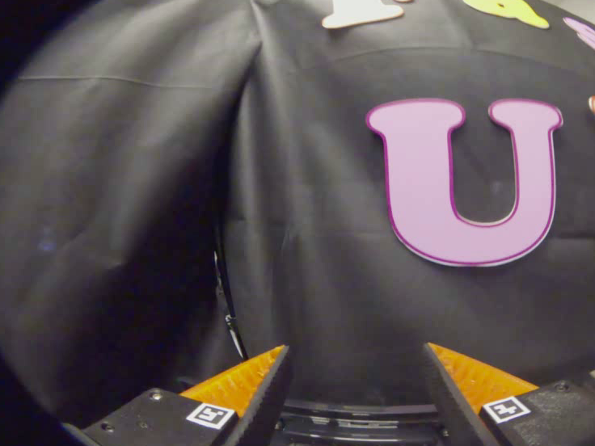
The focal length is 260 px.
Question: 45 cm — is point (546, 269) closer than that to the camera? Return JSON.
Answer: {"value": true}

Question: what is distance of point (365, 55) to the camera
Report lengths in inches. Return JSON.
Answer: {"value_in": 14.4}

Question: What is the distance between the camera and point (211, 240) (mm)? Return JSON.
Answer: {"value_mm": 367}

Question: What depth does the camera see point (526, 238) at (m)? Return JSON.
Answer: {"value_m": 0.270}

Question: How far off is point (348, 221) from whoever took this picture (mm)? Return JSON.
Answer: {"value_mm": 400}

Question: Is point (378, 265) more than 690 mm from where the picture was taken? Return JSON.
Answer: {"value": false}

